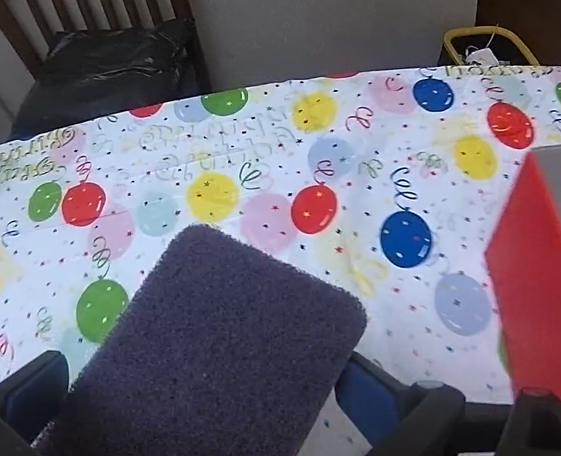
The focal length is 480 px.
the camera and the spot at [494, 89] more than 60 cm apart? nope
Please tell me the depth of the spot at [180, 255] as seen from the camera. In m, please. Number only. 0.142
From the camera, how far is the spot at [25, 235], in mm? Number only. 380
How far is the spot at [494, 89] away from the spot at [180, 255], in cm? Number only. 37.5
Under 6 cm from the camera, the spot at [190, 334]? nope
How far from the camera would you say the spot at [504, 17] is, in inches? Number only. 64.8
